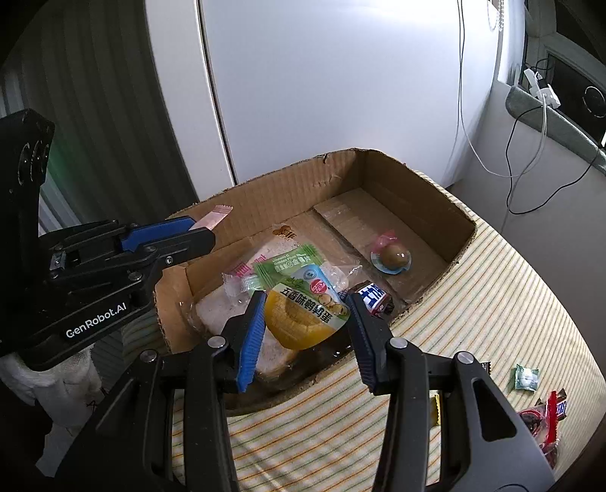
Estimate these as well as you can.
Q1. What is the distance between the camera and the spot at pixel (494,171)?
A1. 443 mm

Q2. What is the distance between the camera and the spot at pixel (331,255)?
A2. 229 mm

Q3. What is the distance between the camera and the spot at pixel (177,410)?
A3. 130 mm

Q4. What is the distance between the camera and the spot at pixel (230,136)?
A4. 187 mm

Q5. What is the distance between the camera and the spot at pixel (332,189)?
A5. 277 mm

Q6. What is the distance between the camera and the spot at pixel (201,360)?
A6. 65 mm

